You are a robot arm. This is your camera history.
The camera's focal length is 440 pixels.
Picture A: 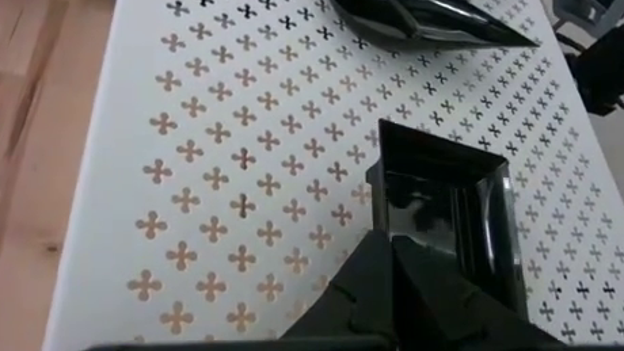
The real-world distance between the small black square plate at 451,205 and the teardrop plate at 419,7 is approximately 96 mm.
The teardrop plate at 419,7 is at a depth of 188 mm.
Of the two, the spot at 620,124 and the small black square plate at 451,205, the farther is the spot at 620,124.
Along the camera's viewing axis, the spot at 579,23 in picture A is 1592 mm out.
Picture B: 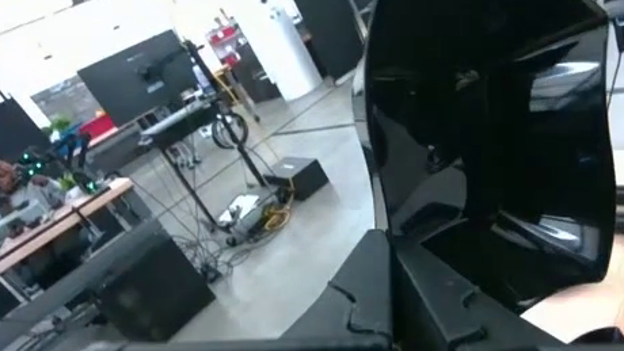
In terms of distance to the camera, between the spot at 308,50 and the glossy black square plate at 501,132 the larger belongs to the spot at 308,50.
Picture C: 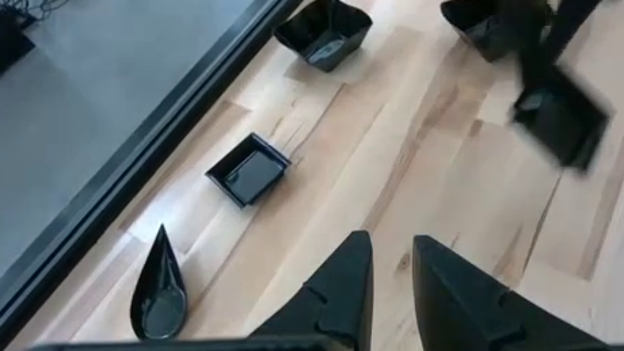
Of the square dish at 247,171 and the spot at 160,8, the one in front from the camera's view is the square dish at 247,171.
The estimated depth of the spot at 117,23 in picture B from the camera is 5006 mm.
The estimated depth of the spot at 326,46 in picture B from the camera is 5429 mm.
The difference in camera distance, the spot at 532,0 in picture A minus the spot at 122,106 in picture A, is 132 mm.
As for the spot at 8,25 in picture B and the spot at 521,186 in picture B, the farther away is the spot at 8,25 in picture B.
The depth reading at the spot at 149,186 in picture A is 124 mm.
